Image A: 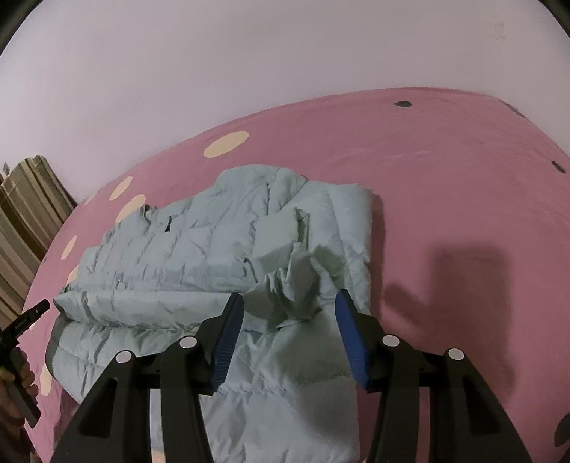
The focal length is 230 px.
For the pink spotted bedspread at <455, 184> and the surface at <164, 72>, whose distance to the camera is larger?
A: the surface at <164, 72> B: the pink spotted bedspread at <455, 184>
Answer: A
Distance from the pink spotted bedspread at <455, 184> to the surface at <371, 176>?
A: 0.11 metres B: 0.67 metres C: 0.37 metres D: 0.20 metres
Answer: A
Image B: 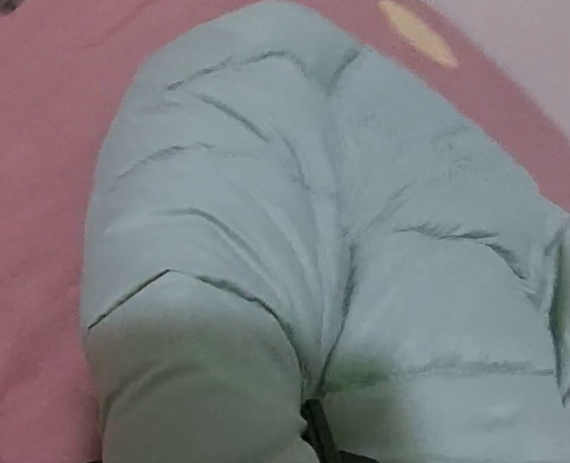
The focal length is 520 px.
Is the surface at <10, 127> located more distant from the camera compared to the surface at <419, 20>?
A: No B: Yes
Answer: A
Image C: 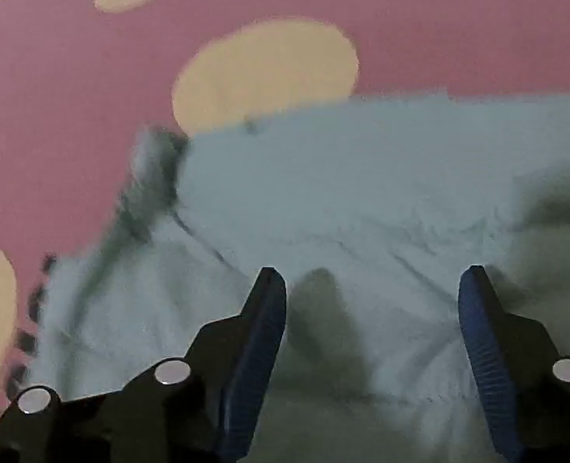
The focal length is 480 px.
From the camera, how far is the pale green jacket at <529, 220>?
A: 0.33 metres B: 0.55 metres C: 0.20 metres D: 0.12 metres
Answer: D
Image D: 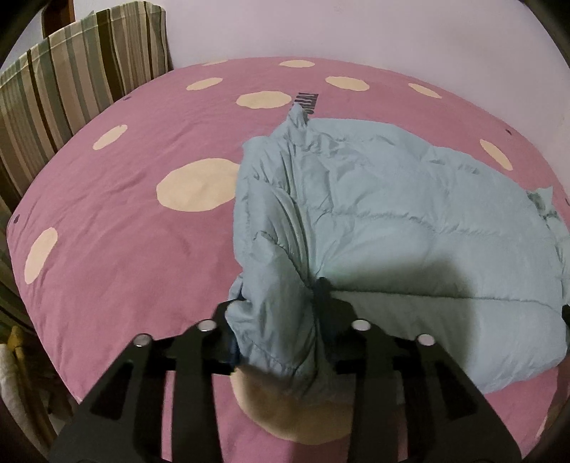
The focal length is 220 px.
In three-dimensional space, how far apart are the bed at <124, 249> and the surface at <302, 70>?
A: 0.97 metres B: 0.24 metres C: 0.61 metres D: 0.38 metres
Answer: C
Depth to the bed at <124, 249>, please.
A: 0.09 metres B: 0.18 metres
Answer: B
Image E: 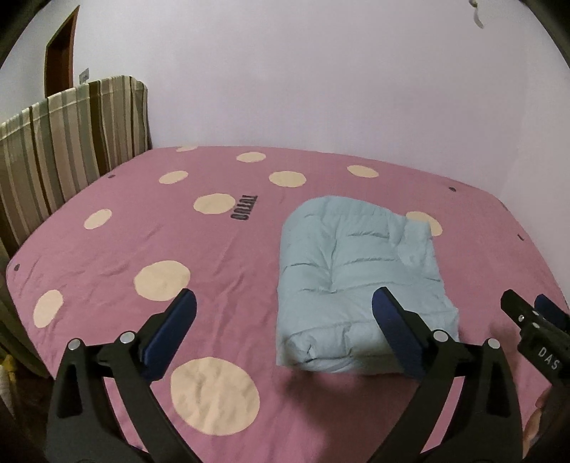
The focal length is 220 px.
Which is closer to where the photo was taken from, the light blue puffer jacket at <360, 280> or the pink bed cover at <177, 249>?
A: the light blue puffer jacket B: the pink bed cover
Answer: A
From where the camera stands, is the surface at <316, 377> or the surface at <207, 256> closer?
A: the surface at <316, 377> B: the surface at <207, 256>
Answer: A
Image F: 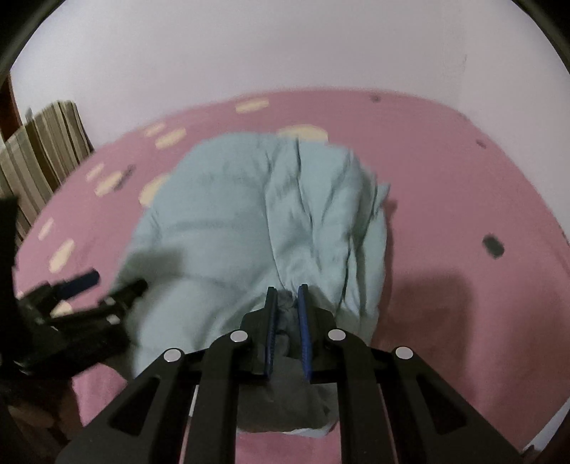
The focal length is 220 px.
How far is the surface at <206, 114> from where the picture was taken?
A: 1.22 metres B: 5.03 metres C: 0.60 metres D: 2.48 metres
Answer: C
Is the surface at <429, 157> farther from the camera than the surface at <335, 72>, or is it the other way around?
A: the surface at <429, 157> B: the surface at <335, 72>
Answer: B
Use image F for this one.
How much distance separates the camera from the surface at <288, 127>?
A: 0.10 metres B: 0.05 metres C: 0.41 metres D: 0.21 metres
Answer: C
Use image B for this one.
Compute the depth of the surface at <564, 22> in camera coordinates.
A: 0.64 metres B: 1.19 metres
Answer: A
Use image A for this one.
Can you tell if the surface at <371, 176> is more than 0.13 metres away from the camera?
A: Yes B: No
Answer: A
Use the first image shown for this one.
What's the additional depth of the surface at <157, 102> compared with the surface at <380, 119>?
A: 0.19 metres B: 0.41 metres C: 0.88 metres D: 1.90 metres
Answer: A
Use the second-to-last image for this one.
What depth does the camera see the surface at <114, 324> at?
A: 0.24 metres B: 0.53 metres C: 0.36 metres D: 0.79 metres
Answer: A
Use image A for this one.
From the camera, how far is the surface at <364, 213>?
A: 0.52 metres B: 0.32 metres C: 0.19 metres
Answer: C
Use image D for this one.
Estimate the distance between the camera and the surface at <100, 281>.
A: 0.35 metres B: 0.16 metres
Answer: B
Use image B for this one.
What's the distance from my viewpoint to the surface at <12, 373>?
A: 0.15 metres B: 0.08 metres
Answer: A
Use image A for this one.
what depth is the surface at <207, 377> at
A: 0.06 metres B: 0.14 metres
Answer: A
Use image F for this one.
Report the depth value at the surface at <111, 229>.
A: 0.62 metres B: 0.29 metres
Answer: B
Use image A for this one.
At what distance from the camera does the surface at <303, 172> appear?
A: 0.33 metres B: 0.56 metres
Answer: A
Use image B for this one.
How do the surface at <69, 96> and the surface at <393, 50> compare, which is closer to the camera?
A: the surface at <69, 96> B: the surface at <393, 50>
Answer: A
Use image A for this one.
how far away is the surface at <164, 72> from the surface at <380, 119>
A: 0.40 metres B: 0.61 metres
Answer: B
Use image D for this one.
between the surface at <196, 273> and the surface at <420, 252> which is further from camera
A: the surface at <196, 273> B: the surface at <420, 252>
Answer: A
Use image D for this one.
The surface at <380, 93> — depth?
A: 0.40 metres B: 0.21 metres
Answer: A
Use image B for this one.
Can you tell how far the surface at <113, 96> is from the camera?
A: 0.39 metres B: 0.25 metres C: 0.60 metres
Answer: B
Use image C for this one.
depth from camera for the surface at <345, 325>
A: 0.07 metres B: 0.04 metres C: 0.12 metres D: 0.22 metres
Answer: C
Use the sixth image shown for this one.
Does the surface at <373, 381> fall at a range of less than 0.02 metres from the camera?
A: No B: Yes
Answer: A
